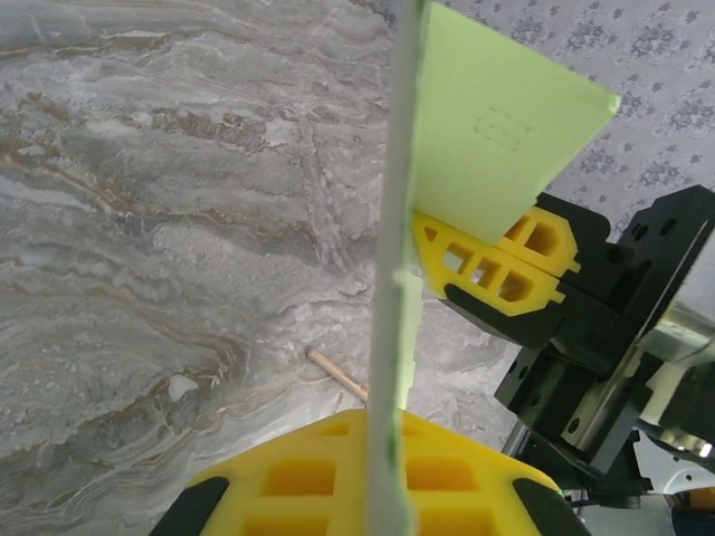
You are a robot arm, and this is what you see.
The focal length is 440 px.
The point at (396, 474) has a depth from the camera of 64 millimeters.
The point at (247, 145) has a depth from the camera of 451 millimeters.
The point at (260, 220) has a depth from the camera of 431 millimeters.
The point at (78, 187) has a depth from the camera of 330 millimeters.
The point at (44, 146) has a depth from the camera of 323 millimeters.
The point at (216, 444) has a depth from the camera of 333 millimeters.
